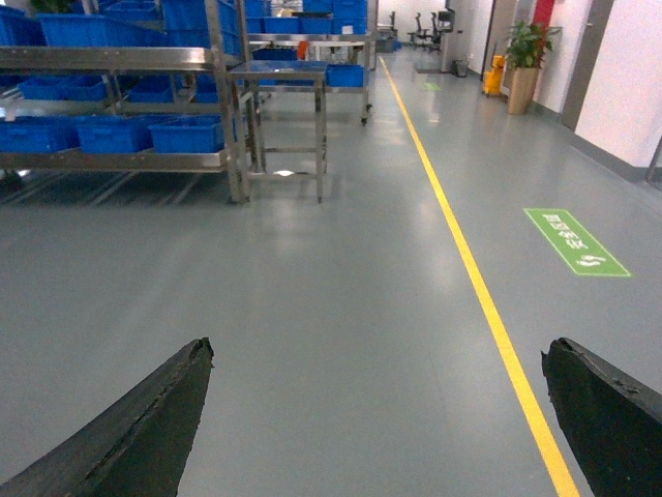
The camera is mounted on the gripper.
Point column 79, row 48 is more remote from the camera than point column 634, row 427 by 2.02 meters.
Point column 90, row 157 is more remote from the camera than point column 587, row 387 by 2.29 meters.
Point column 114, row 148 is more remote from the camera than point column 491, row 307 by 0.67 meters.
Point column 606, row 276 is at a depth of 1.93 meters.
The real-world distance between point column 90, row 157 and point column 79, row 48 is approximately 0.58 meters.
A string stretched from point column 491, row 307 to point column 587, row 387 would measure 1.76 meters.
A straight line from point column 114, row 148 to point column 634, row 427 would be 2.78 meters long.
